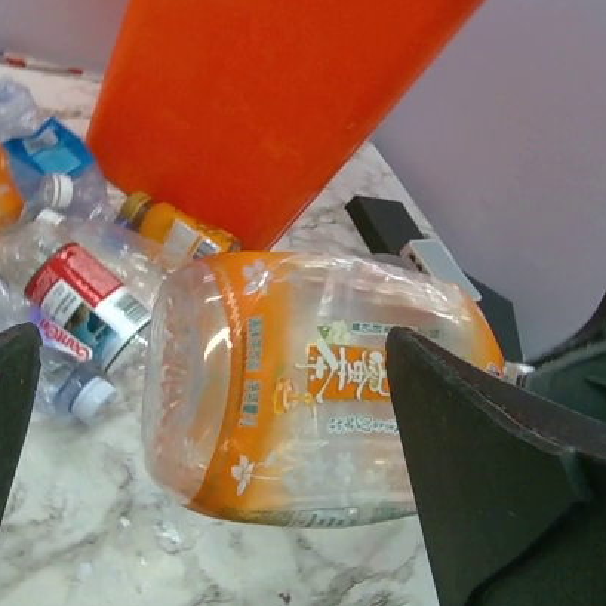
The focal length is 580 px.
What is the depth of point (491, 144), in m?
0.878
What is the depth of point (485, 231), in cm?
88.6
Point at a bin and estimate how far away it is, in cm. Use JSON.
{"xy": [282, 22], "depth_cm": 45.9}
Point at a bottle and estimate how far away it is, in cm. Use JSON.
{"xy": [268, 418], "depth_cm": 20.6}
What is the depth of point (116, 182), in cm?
62.1
